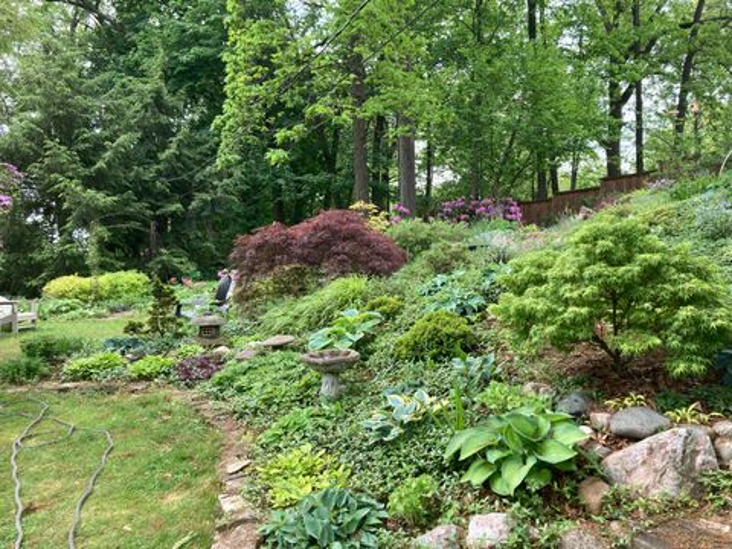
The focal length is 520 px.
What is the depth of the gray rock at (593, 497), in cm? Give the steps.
Endpoints: (601, 479), (586, 511)
Actual size ≈ 16.7 cm
Size in the image = √((601 - 586)² + (511 - 479)²) = 35 px
Distance from the camera = focal length × actual size / size in the image = 520 × 16.7 / 35 = 248.1 cm
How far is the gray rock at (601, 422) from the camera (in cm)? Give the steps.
Endpoints: (589, 417), (611, 417)
Actual size ≈ 12.1 cm
Size in the image = 611 - 589 = 22 px
Distance from the camera = focal length × actual size / size in the image = 520 × 12.1 / 22 = 286.0 cm
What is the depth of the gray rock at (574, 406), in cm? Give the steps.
Endpoints: (556, 404), (589, 404)
Actual size ≈ 19.6 cm
Size in the image = 589 - 556 = 33 px
Distance from the camera = focal length × actual size / size in the image = 520 × 19.6 / 33 = 308.8 cm
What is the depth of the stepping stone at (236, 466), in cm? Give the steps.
Endpoints: (225, 472), (251, 461)
Actual size ≈ 19.2 cm
Size in the image = √((251 - 225)² + (472 - 461)²) = 28 px
Distance from the camera = focal length × actual size / size in the image = 520 × 19.2 / 28 = 356.6 cm
